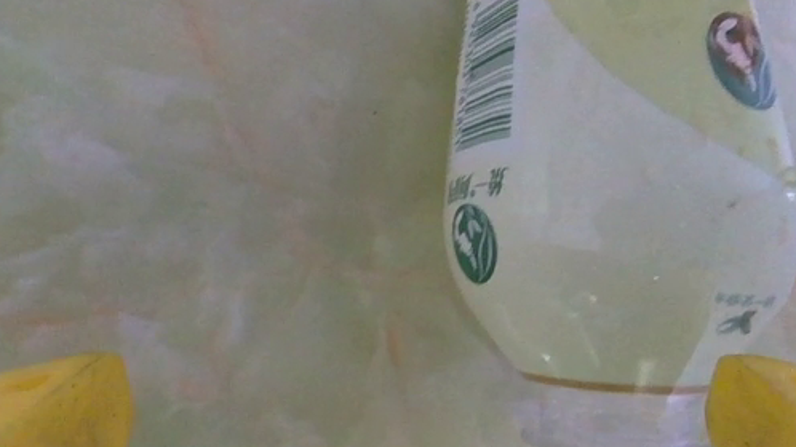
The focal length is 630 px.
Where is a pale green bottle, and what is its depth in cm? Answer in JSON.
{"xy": [619, 168], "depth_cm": 9.4}
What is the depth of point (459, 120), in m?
0.118
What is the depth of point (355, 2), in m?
0.142
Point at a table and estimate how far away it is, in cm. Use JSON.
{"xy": [139, 87], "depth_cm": 11.6}
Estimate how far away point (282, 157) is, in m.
0.126
